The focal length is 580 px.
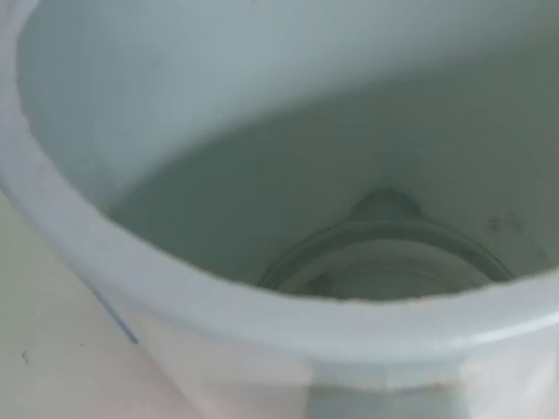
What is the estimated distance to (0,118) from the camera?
6.5 centimetres

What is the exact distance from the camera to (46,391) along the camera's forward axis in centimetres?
29.0

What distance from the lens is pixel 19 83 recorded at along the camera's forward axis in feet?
0.22

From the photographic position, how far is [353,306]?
0.188ft

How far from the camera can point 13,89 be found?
6.6 cm
